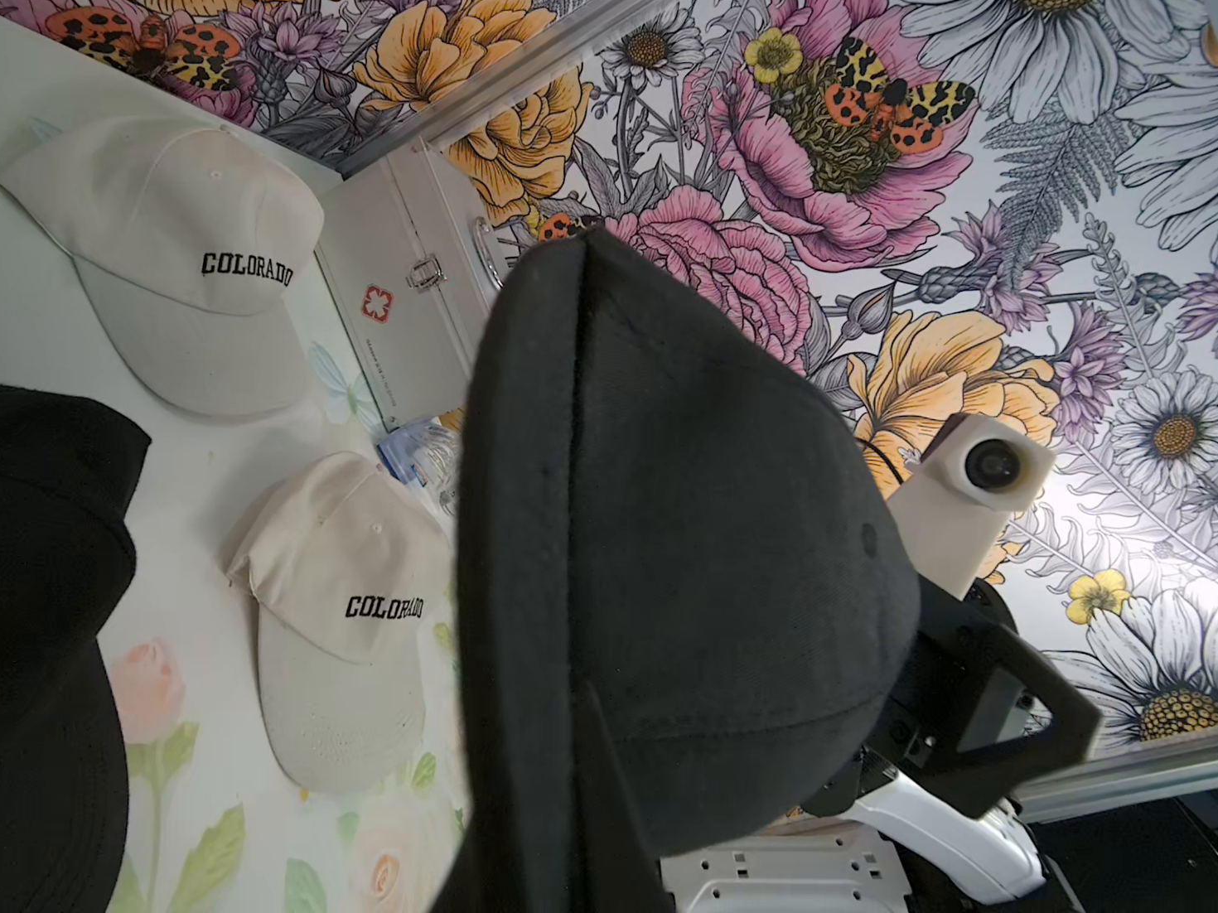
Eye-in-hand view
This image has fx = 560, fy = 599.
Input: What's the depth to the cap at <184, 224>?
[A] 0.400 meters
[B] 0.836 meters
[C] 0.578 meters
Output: A
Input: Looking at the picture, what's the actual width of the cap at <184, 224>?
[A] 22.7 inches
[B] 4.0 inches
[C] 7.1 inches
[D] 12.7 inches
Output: C
